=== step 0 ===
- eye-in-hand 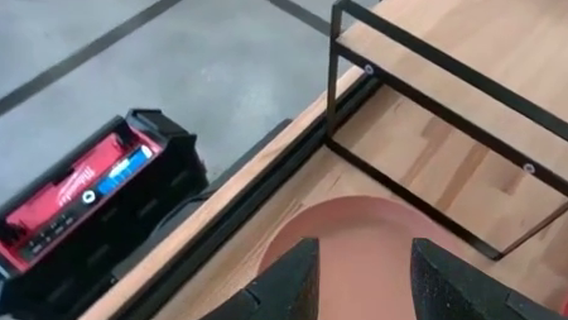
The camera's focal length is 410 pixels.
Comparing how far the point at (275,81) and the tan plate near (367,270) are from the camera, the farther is the point at (275,81).
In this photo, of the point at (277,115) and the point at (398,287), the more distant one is the point at (277,115).
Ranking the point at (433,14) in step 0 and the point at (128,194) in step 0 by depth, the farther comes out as the point at (128,194) in step 0.
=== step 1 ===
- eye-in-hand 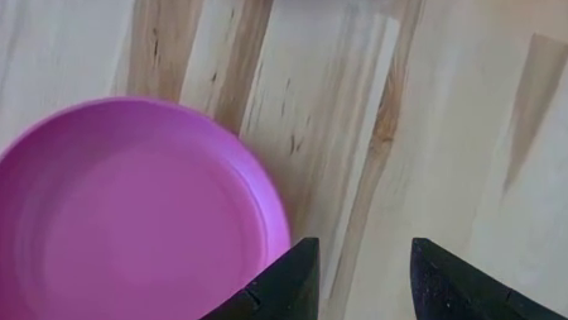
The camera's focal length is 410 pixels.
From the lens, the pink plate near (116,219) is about 28 cm away.
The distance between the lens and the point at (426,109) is 28 cm.
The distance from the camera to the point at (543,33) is 28 cm.
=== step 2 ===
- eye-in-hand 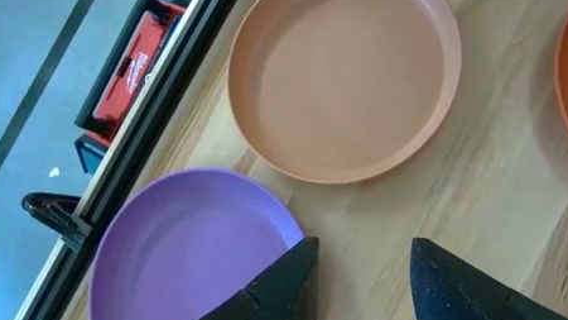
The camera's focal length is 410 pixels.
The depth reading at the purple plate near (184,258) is 35 cm.
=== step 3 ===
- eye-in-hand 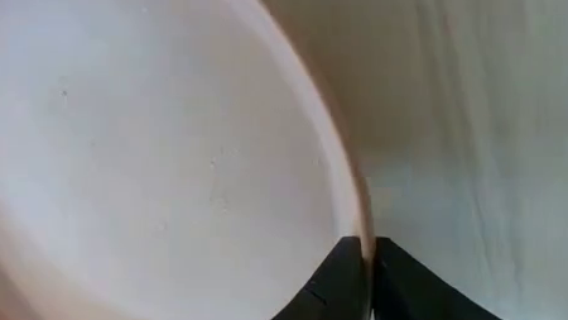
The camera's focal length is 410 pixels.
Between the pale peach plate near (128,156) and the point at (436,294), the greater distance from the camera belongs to the pale peach plate near (128,156).
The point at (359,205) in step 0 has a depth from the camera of 38 cm.
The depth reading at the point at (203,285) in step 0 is 36 cm.
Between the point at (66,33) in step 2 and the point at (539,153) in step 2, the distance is 192 cm.
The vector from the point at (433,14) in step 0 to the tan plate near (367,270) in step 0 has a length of 22 cm.
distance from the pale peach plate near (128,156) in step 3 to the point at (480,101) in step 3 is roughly 12 cm
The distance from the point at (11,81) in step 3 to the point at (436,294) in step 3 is 16 cm.
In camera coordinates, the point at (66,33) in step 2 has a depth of 180 cm.
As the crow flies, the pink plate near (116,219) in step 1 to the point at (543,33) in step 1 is 33 cm.
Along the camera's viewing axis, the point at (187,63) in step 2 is 38 cm out.
